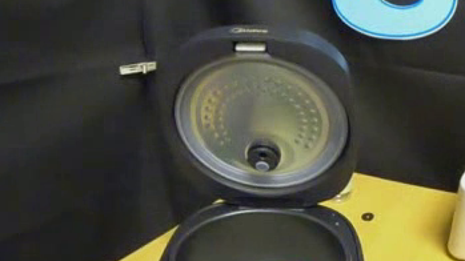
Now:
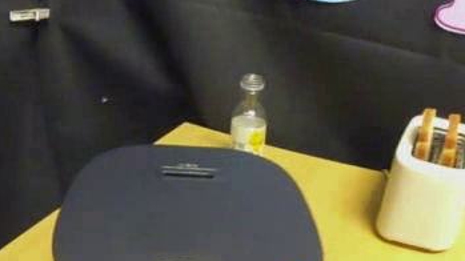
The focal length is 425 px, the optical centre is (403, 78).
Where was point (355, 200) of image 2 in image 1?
[431, 222]
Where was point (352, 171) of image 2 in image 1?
[436, 195]
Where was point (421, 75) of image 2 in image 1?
out of view
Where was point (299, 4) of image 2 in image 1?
[378, 44]
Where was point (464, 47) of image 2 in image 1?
out of view
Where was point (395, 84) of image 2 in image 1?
out of view
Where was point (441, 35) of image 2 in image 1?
out of view
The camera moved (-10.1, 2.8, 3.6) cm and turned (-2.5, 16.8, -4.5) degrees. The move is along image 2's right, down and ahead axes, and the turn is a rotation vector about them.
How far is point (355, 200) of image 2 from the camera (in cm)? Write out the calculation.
In image 1: (431, 222)
Lens distortion: too large to triangulate
Estimated depth ≈ 73.9 cm
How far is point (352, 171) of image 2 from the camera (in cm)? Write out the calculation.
In image 1: (436, 195)
Lens distortion: too large to triangulate
Estimated depth ≈ 85.8 cm
